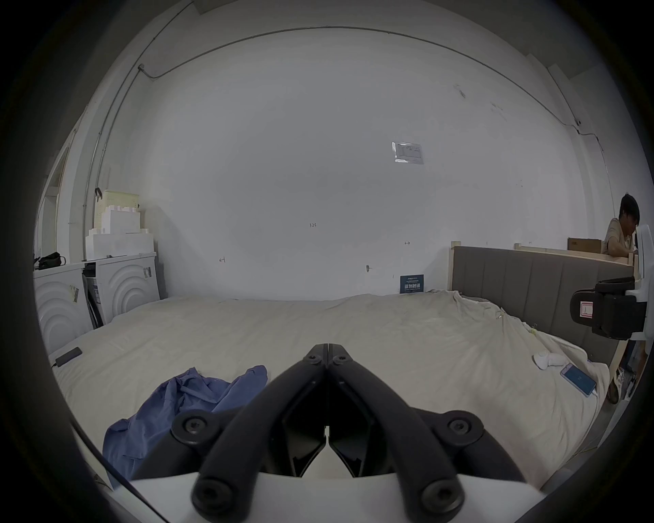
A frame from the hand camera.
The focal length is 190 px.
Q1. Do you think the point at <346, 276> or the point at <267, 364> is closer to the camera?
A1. point at <267, 364>

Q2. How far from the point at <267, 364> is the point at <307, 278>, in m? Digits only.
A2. 0.749

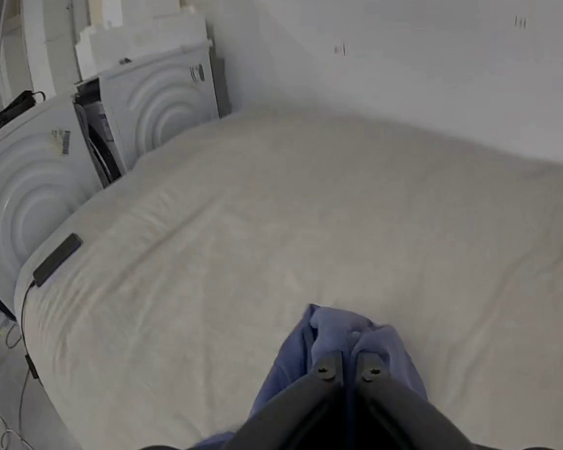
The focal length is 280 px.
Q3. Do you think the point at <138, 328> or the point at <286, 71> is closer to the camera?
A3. point at <138, 328>

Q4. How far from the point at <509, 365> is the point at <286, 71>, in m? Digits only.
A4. 1.259

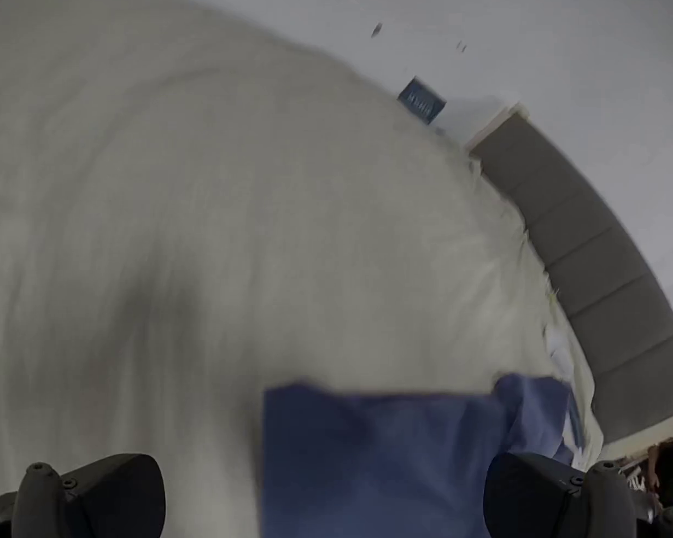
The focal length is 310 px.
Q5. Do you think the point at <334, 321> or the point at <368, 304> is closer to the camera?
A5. point at <334, 321>

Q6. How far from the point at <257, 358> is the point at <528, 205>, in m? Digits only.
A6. 0.958

